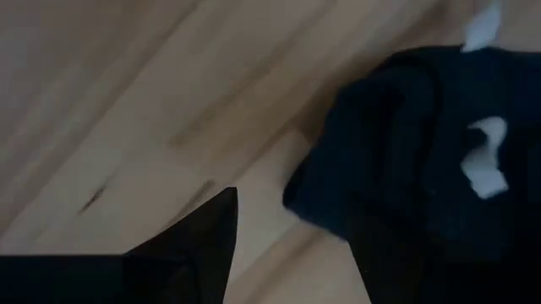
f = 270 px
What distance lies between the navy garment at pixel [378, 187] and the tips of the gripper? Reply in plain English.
The navy garment at pixel [378, 187] is 2.1 in away.
